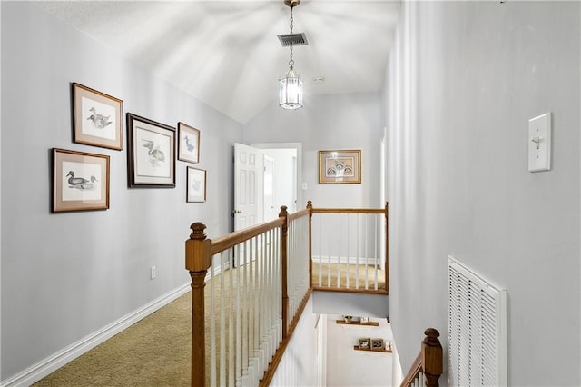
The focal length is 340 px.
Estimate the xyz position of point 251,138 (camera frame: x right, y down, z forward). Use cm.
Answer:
(-66, -92, 565)

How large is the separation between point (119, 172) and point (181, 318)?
143 centimetres

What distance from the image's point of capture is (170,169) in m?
3.58

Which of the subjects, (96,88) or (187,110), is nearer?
(96,88)

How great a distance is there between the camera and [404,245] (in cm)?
279

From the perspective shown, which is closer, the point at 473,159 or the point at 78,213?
the point at 473,159

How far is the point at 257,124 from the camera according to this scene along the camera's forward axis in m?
5.61

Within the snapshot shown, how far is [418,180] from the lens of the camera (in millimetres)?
2188

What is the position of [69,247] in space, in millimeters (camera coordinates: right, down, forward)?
(-1538, 376, 2350)

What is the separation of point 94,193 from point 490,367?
264 cm

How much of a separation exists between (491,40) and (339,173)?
4279 mm

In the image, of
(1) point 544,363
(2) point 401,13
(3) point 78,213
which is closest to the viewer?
(1) point 544,363

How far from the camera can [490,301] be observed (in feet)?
3.43

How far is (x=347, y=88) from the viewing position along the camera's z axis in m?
5.10

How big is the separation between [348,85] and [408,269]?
3278 mm

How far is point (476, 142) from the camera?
1.19 meters

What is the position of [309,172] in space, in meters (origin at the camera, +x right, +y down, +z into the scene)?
(0.30, -0.35, 5.46)

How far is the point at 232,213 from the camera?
204 inches

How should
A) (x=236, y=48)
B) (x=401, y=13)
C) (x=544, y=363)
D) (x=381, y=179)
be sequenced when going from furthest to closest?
(x=381, y=179) > (x=236, y=48) > (x=401, y=13) > (x=544, y=363)

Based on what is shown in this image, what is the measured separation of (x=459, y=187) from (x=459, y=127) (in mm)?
241

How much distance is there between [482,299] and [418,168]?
120cm

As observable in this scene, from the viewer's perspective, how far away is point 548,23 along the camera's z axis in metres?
0.74

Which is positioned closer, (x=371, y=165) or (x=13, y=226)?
(x=13, y=226)
